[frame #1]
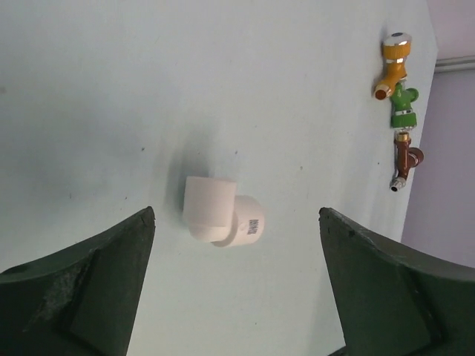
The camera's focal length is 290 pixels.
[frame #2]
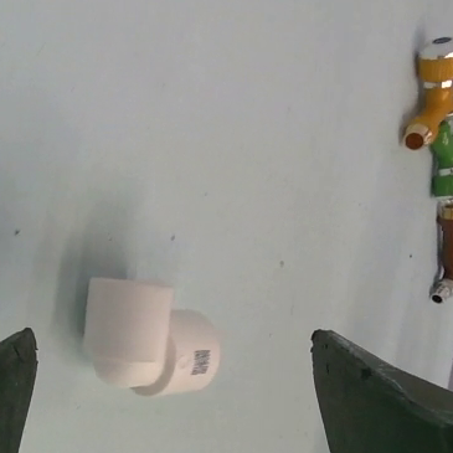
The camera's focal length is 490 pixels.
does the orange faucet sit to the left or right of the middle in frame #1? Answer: Right
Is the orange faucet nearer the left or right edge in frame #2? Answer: Right
